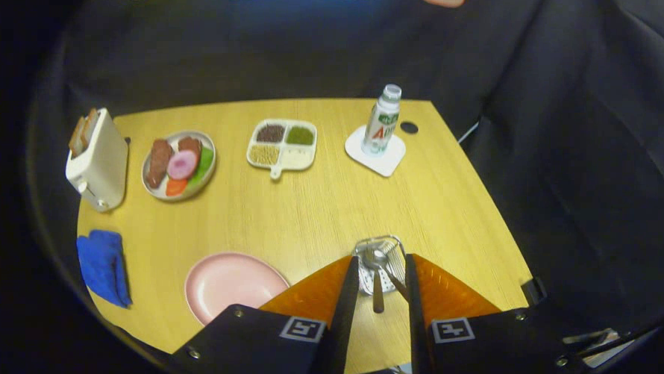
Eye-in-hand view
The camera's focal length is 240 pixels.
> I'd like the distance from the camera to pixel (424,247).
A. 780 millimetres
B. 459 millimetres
B
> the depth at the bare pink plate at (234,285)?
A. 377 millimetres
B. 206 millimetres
A
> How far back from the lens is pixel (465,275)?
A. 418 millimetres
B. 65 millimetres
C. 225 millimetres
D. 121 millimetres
A
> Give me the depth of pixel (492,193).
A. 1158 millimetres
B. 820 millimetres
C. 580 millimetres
B
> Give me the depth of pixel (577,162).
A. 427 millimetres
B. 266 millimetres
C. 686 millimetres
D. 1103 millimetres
A
